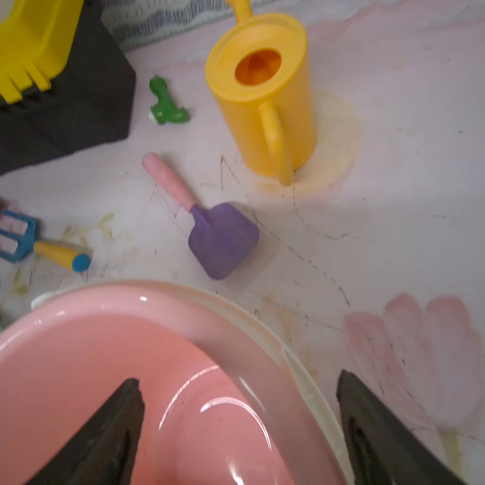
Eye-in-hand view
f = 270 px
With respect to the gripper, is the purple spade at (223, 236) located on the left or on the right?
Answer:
left
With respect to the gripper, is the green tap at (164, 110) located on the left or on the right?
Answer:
left
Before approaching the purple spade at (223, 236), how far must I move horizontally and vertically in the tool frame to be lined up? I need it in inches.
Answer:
1 in to the left; 2 in down
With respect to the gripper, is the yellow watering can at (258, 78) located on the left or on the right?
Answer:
right
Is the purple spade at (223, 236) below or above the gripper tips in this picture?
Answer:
above
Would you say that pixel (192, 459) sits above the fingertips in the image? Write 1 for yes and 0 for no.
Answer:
0
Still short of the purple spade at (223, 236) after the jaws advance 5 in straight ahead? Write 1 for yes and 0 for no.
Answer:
1
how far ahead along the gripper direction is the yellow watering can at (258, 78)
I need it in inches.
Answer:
8 in
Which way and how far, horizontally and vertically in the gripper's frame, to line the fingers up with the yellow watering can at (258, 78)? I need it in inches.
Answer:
1 in to the right; 4 in up
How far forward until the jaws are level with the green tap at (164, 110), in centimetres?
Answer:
38 cm
